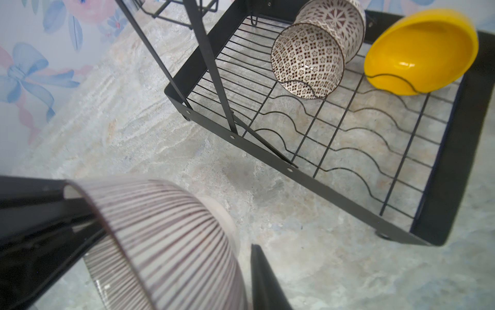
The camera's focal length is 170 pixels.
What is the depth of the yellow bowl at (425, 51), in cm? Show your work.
True size ≈ 10.8 cm
Edges: (407, 16), (434, 90)
Size in the image = √((434 − 407)² + (90 − 16)²) = 79 px
Distance from the camera = focal length × true size ÷ size in the image = 170 × 10.8 ÷ 79 = 23.2 cm
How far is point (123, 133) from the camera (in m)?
0.388
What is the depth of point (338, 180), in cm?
26.5
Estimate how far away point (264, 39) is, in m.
0.389
